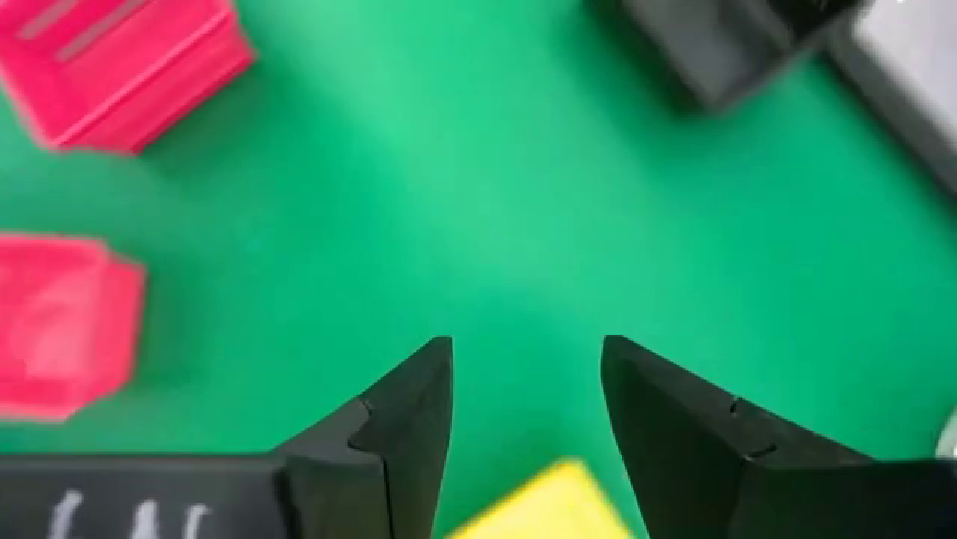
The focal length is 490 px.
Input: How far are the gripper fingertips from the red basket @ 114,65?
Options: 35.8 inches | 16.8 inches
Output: 16.8 inches
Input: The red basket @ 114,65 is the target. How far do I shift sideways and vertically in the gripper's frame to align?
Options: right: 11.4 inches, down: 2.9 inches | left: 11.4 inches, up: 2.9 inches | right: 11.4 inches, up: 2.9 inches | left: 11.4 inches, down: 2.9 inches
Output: left: 11.4 inches, up: 2.9 inches
